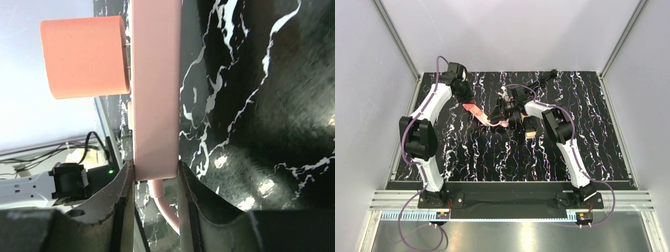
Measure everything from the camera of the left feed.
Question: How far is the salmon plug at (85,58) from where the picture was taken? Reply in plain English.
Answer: 13.4 cm.

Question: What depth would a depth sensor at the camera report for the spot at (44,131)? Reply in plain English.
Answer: Roughly 81.2 cm from the viewpoint.

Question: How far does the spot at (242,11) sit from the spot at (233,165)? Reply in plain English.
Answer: Close to 8.4 cm.

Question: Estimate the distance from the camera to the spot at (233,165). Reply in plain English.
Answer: About 14.5 cm.

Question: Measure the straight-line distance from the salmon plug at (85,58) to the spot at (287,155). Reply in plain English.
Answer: Approximately 11.5 cm.

